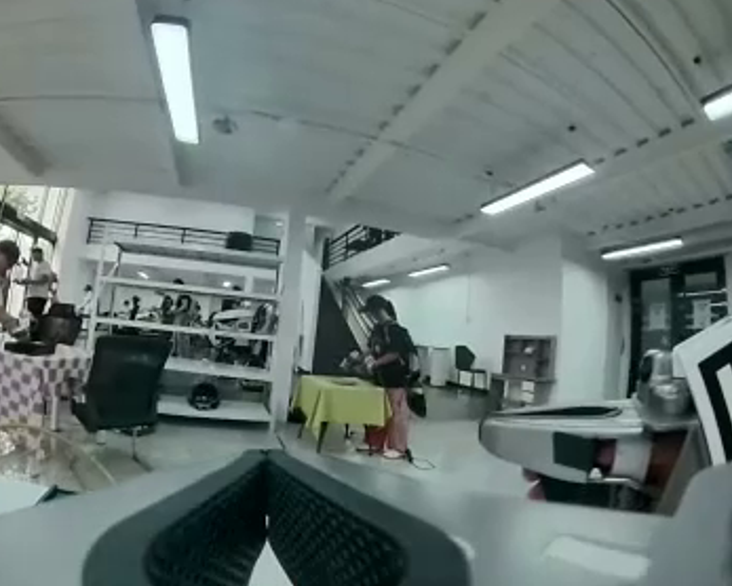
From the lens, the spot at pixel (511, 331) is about 5.001 m away.
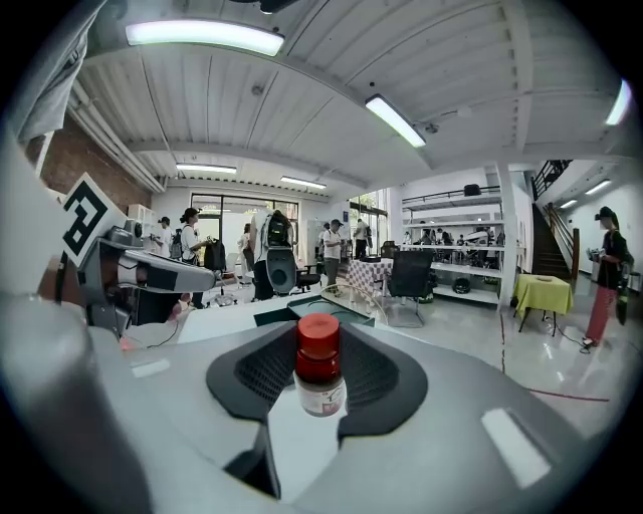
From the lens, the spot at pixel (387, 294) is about 2.814 m away.
